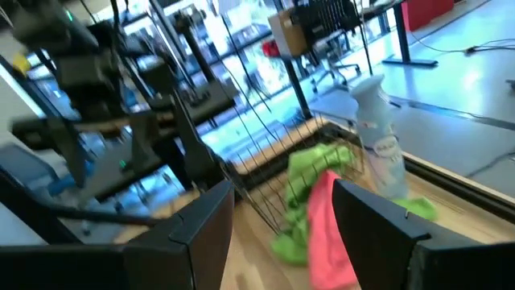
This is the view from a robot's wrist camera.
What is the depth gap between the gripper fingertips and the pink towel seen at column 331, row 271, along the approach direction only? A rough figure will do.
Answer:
Approx. 0.21 meters
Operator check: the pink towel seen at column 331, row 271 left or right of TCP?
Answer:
Right
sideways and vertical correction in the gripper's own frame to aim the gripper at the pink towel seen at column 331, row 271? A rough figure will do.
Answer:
Right 0.10 meters / down 0.27 meters
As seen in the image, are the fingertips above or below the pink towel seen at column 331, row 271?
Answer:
Above
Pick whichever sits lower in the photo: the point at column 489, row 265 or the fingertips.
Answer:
The point at column 489, row 265
